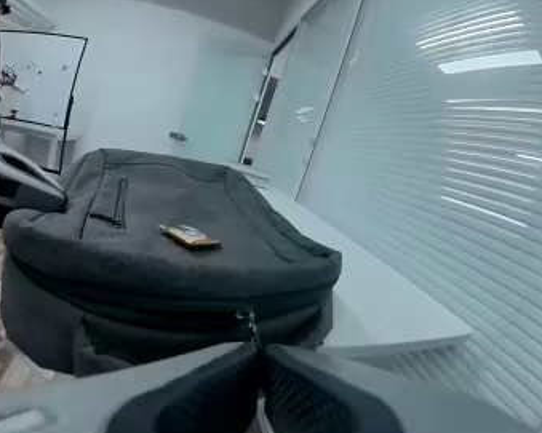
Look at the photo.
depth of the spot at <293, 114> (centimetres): 149.0
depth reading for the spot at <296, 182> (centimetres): 117.3
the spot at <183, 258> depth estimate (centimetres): 21.7
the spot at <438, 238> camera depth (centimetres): 46.6
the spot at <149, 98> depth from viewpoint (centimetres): 257.7
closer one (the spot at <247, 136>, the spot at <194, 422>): spot at <194, 422>
